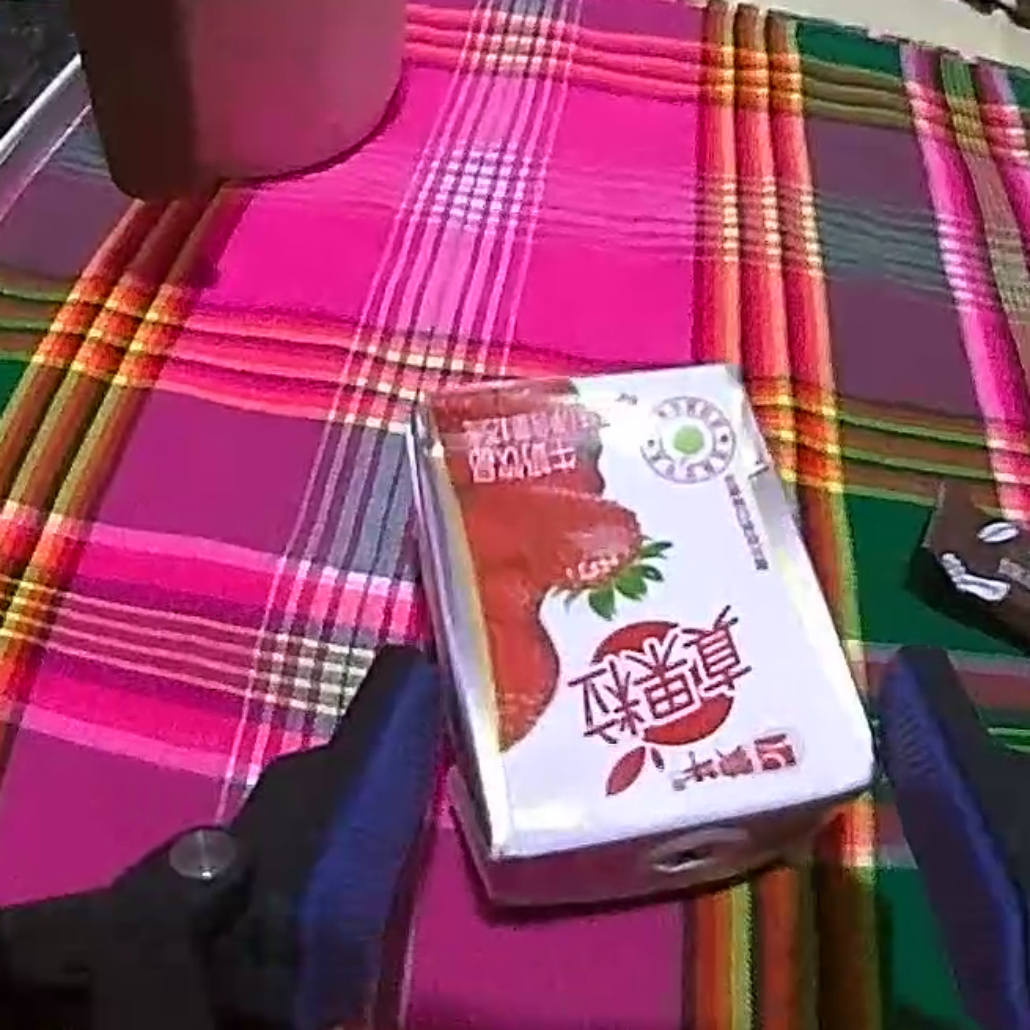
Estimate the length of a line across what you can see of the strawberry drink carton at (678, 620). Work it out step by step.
Actual size: about 5.1 cm
Opposite edges: (440, 660), (825, 596)
Apparent size = sqrt((825 - 440)^2 + (660 - 596)^2) = 390 px
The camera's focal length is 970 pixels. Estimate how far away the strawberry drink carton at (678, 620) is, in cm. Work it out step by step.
Distance = focal length * actual size / apparent size = 970 * 5.1 / 390 = 12.7 cm
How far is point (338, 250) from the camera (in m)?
0.209
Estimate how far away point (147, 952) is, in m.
0.061
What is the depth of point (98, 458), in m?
0.162
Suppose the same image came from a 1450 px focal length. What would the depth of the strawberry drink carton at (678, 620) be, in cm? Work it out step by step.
Distance = focal length * actual size / apparent size = 1450 * 5.1 / 390 = 19.0 cm
